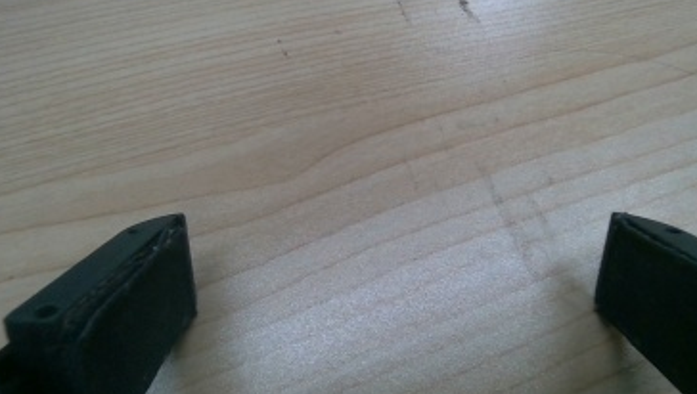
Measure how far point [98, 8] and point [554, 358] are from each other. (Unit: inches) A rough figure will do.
They're about 8 inches apart.
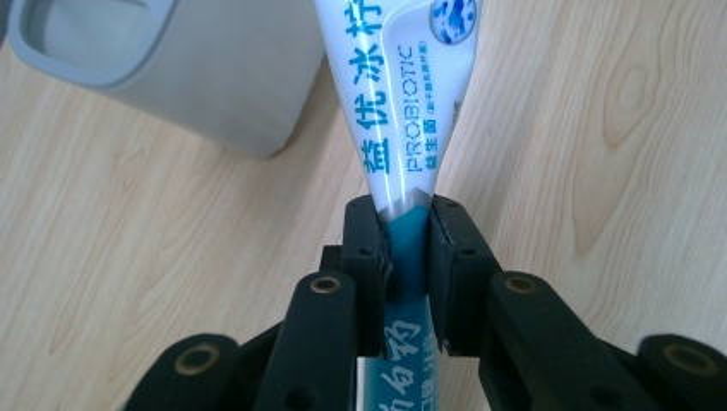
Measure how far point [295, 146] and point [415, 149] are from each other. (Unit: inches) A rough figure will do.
They're about 6 inches apart.
